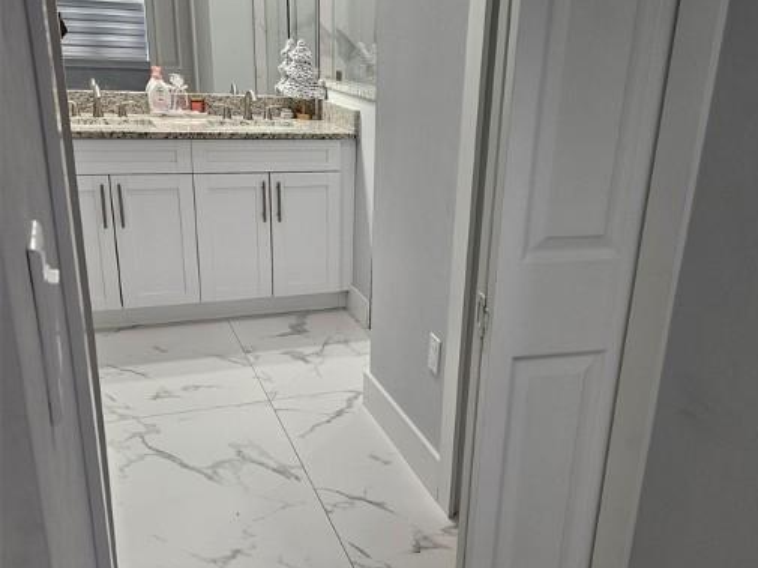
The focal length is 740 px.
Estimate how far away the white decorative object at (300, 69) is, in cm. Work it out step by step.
Edge pixels: (300, 38), (300, 99)
True size ≈ 31.0 cm
Size in pixels = 99 - 38 = 61 px
Distance = focal length × true size / size in pixels = 740 × 31.0 / 61 = 376.1 cm
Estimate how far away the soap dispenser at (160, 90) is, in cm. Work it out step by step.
Edge pixels: (154, 65), (160, 115)
True size ≈ 24.4 cm
Size in pixels = √((160 - 154)² + (115 - 65)²) = 50 px
Distance = focal length × true size / size in pixels = 740 × 24.4 / 50 = 361.1 cm
